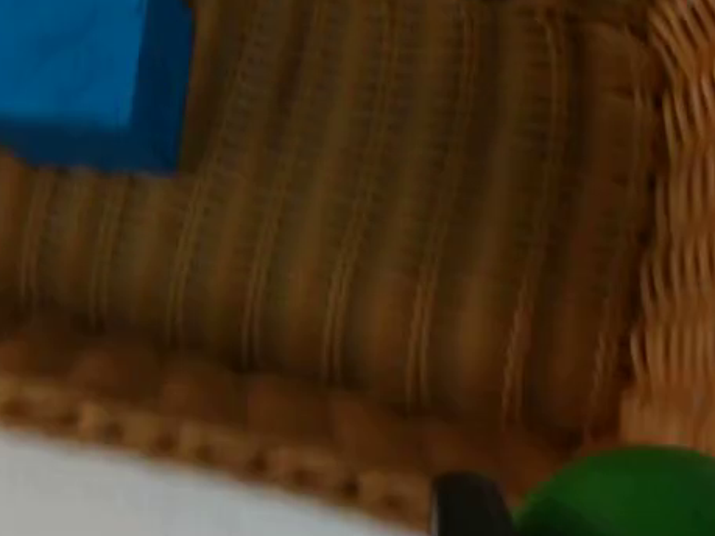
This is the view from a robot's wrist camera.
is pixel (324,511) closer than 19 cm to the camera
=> No.
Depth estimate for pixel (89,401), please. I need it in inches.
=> The camera is 9.3 in from pixel (89,401).
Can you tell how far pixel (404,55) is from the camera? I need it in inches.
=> I'd say 11.9 in.
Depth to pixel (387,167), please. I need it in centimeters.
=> Close to 29.6 cm.
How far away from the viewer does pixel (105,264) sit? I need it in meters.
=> Its depth is about 0.295 m.
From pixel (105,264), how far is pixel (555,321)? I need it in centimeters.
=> ~13.9 cm
